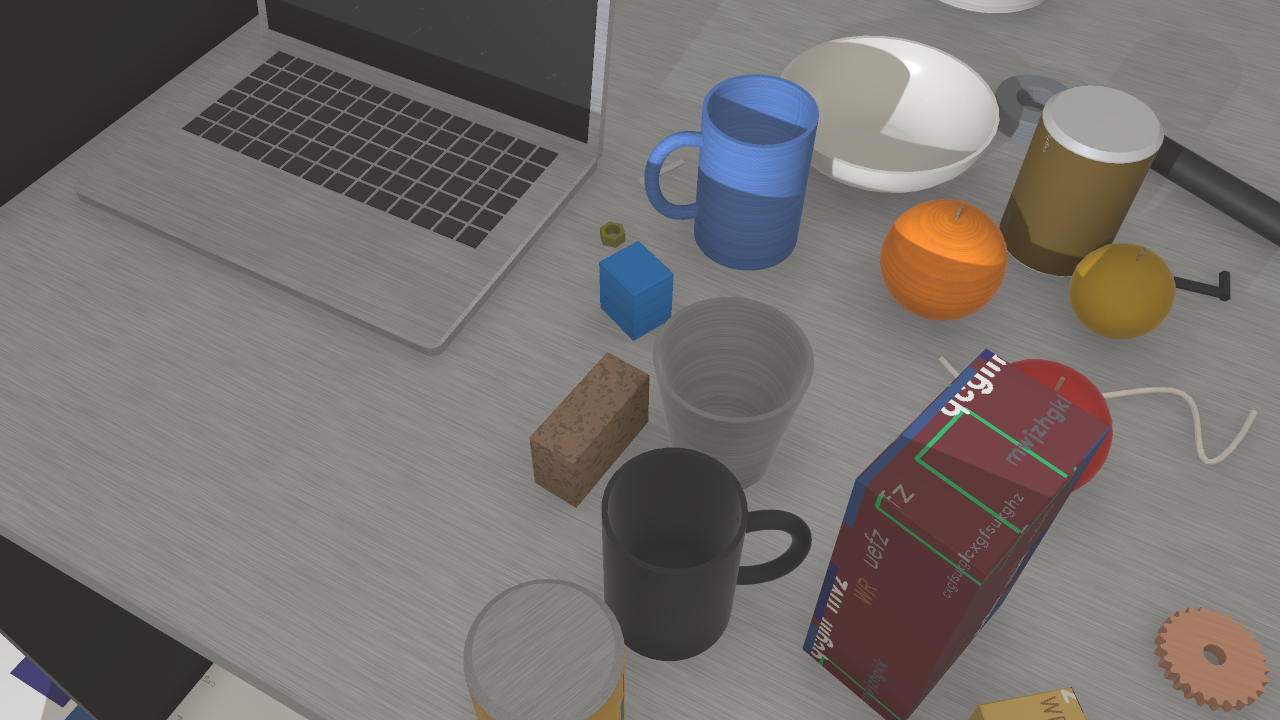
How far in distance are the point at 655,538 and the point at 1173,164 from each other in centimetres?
49.0

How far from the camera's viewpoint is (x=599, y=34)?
2.380 ft

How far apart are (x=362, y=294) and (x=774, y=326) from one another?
0.914 feet

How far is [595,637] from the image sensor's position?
436 mm

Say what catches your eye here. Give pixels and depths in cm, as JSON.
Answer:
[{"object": "gear", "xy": [1204, 676], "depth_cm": 54.6}, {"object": "cup", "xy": [732, 380], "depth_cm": 63.7}]

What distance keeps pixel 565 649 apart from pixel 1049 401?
230 millimetres

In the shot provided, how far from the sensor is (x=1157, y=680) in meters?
0.553

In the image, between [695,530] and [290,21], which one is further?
[290,21]

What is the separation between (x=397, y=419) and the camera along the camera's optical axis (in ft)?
2.139

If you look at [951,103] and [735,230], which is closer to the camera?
[735,230]

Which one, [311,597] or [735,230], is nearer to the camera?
[311,597]

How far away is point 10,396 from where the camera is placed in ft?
2.164

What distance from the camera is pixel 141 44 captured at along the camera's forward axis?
2.689 ft

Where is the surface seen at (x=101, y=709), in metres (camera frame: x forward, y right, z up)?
(1.091, -0.552, -0.358)

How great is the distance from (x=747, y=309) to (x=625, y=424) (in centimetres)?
9.7

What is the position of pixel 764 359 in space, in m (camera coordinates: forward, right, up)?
(0.616, 0.072, 0.000)

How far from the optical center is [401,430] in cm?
64.7

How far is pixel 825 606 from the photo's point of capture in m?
0.514
